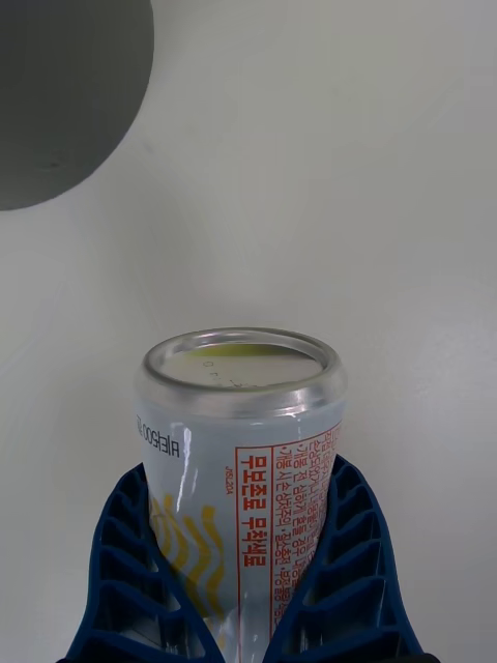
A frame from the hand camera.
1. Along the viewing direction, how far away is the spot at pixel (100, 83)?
I'd say 6.5 in.
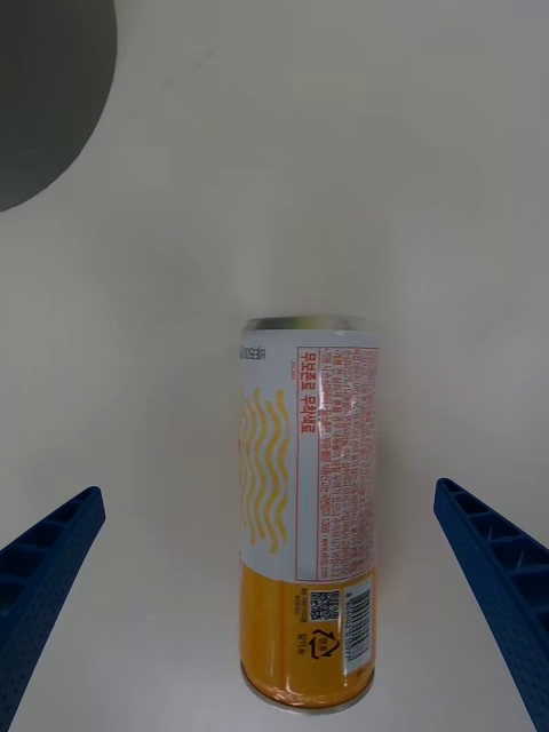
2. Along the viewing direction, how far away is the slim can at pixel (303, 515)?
I'd say 5.8 in.
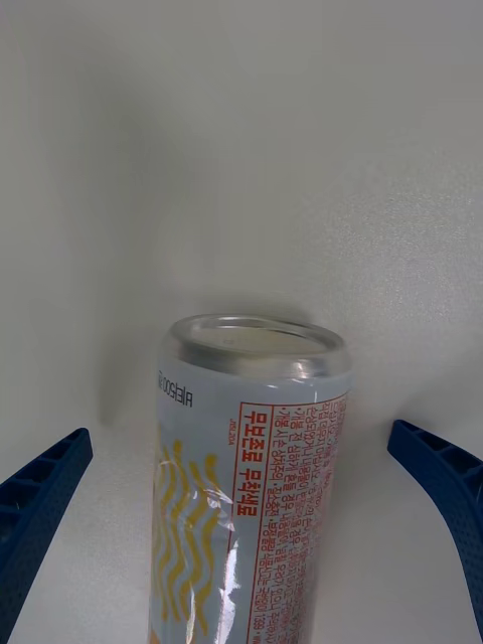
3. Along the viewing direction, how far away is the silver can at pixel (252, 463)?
I'd say 3.5 in.
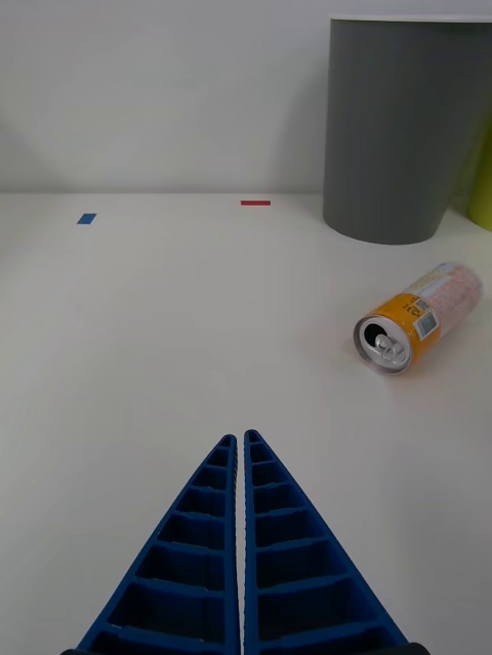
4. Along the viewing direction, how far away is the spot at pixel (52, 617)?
I'd say 7.6 in.
